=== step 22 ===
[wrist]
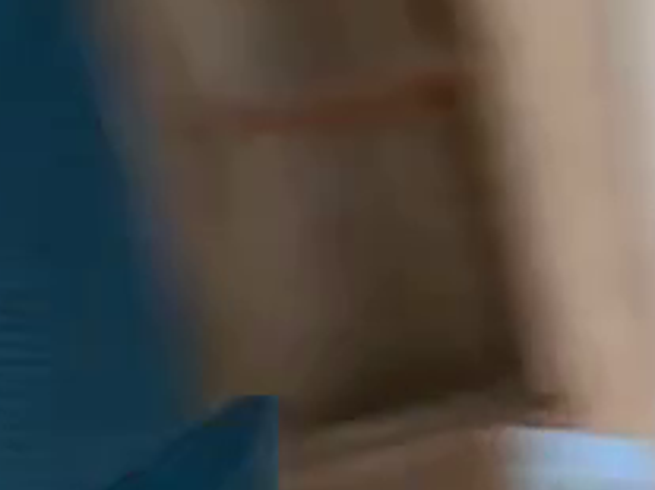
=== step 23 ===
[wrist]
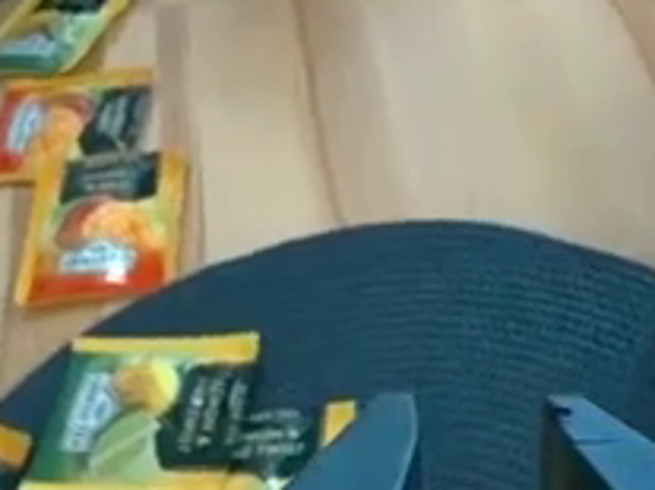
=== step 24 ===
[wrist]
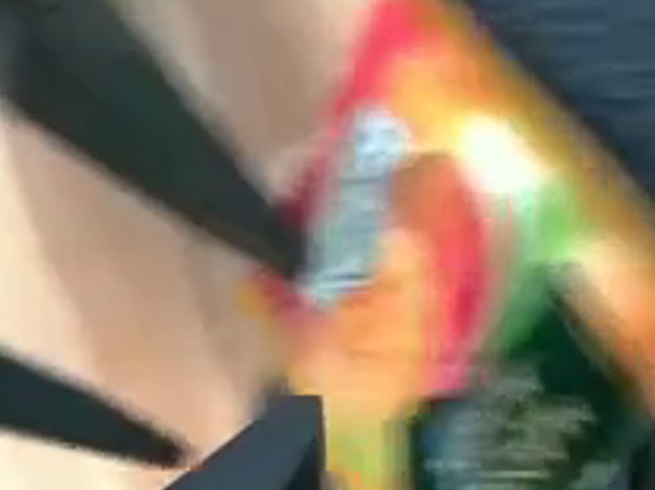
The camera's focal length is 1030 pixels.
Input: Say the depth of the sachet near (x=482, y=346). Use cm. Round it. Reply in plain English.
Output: From the lens, the sachet near (x=482, y=346) is about 12 cm away.
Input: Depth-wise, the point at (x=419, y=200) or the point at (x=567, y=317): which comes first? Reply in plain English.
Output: Comparing the point at (x=419, y=200) with the point at (x=567, y=317), the nearer to the camera is the point at (x=567, y=317).
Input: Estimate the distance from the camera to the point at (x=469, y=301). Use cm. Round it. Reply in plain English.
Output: Relative to the camera, the point at (x=469, y=301) sits at a depth of 13 cm.
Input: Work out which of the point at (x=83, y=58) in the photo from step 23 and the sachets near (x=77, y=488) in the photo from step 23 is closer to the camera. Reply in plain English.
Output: Of the point at (x=83, y=58) in the photo from step 23 and the sachets near (x=77, y=488) in the photo from step 23, the shallower in depth is the sachets near (x=77, y=488) in the photo from step 23.
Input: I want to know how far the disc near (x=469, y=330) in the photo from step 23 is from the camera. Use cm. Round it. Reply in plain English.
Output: The camera is separated from the disc near (x=469, y=330) in the photo from step 23 by 37 cm.
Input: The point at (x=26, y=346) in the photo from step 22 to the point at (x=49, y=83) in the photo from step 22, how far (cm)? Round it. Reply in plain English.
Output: Taking depth into account, the point at (x=26, y=346) in the photo from step 22 and the point at (x=49, y=83) in the photo from step 22 are 6 cm apart.
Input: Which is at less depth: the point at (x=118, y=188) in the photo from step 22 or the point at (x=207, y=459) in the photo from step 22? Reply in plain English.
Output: Comparing how far the point at (x=118, y=188) in the photo from step 22 and the point at (x=207, y=459) in the photo from step 22 are from the camera, the nearer is the point at (x=207, y=459) in the photo from step 22.
